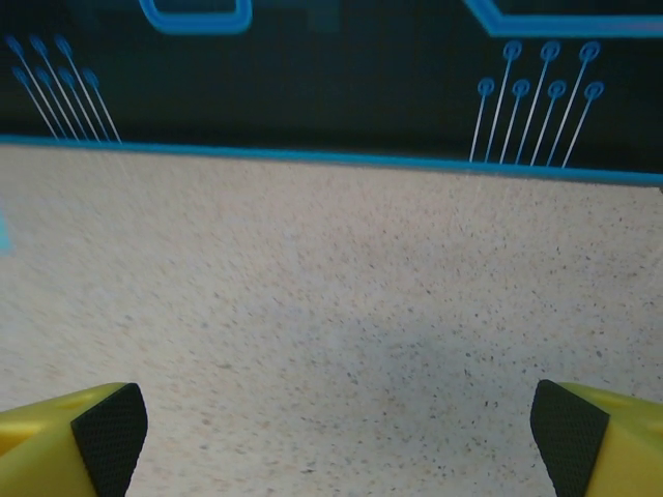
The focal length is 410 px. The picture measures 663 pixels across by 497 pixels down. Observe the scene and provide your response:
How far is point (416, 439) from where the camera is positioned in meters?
0.27

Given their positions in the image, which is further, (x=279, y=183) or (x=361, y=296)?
(x=279, y=183)

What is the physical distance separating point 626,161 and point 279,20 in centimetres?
43.2

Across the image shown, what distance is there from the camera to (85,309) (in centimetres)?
36.6

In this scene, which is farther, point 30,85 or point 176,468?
point 30,85

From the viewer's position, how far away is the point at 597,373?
296 millimetres

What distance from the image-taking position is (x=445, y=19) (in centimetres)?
40.9

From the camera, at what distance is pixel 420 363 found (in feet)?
1.02

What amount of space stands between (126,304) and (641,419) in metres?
0.38

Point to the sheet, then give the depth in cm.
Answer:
(3, 233), 44.9 cm

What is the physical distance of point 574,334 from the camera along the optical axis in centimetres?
32.0

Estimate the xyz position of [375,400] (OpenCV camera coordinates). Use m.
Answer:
(0.031, 0.106, 0.292)

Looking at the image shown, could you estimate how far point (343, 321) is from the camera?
1.120ft

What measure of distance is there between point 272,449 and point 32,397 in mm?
195

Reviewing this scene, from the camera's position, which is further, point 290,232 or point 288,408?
point 290,232

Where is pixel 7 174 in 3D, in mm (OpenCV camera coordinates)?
(-434, -104, 535)

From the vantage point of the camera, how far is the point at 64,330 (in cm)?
35.0

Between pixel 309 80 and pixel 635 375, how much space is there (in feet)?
1.41
